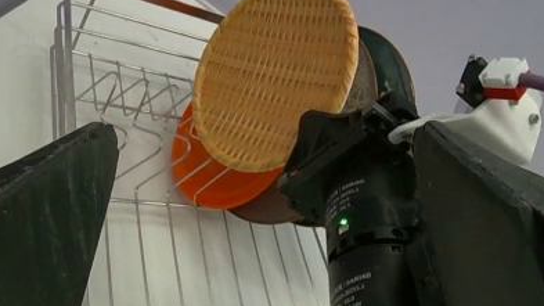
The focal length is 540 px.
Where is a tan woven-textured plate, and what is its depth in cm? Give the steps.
Location: (280, 60)
Edge pixels: (200, 139), (348, 2)
Size in the image = √((348 − 200)² + (139 − 2)²) = 202 px
Actual size ≈ 17.6 cm
Depth = focal length × actual size ÷ size in the image = 540 × 17.6 ÷ 202 = 47.0 cm
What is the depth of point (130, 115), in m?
0.563
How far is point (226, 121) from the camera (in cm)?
47.9
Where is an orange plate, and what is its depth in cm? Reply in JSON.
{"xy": [194, 169], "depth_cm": 51.5}
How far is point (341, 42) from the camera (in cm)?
42.8
